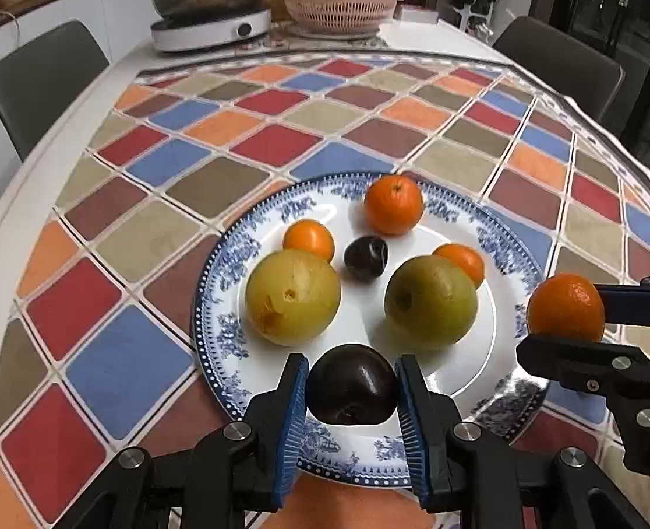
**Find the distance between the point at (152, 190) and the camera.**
28.6 cm

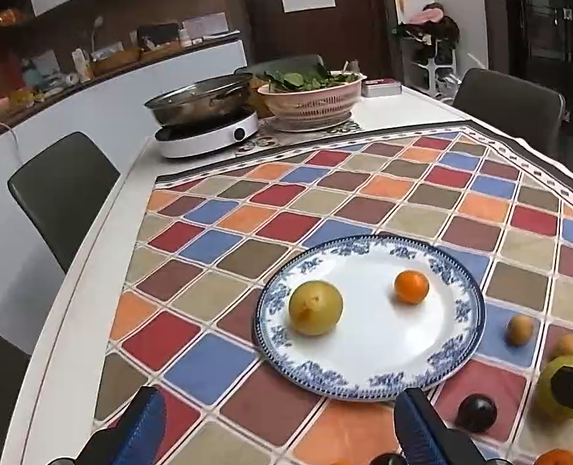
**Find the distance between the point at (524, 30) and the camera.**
149.4 cm

